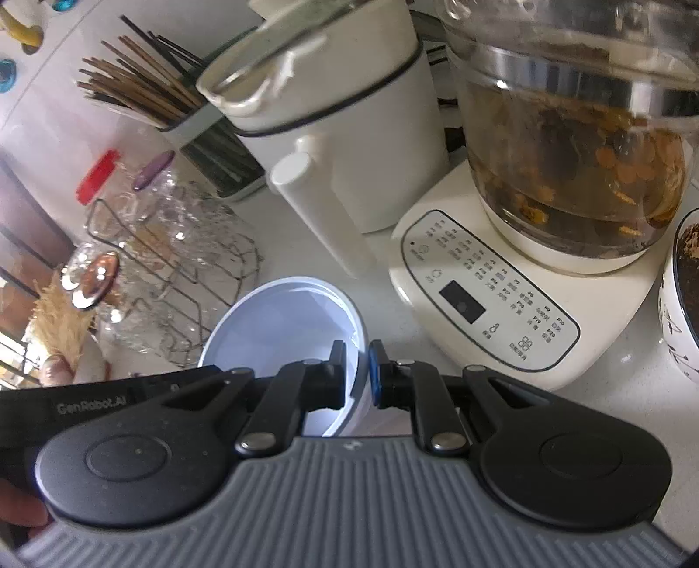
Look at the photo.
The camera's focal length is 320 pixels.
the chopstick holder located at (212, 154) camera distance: 34.9 centimetres
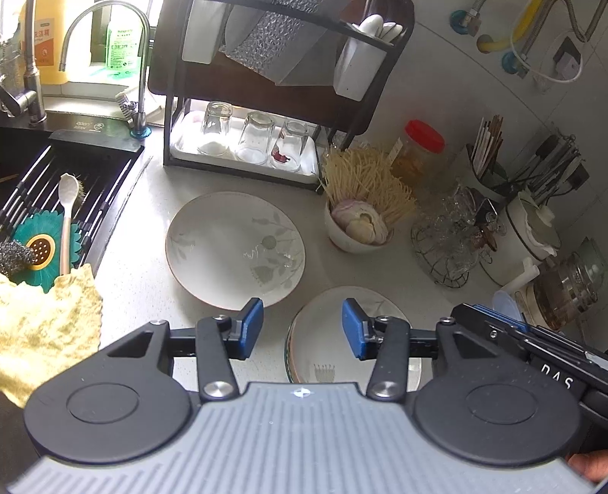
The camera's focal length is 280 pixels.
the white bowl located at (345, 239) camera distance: 40.4 centimetres
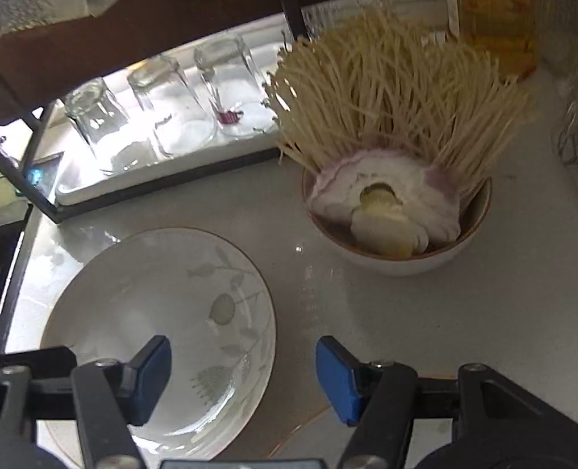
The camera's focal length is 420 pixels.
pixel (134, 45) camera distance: 33.4 centimetres
